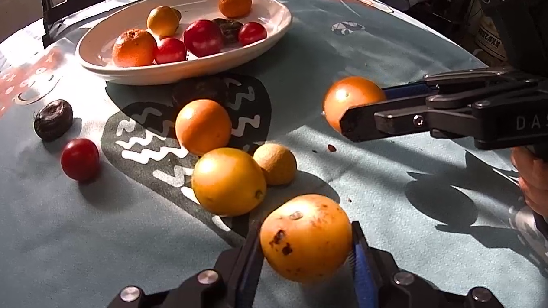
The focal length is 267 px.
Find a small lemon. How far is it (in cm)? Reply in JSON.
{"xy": [277, 163], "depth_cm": 15.4}
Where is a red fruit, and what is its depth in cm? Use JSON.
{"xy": [80, 159], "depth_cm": 13.2}
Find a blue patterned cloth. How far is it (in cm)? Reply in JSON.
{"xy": [391, 166], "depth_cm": 19.2}
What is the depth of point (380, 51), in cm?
30.3
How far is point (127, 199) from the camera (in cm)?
14.3
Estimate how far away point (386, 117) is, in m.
0.118
